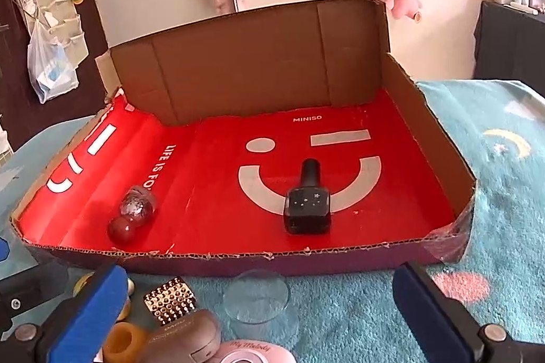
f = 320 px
To head to the black bottle, should the cardboard tray located at [431, 135] move down or up in the image?
=> down
Is the red cap located at [123, 230] on the right-hand or left-hand side of the cardboard tray located at [431, 135] in this picture?
=> left
Is the black bottle less than 20 mm wide? (Y/N)
=> N
Compared to the cardboard tray located at [431, 135], does the black bottle lie to the left or the right in this wrist-camera image?
=> left
If someone slid the red cap located at [123, 230] over to the cardboard tray located at [431, 135], would it travel up or down in the frame?
=> up
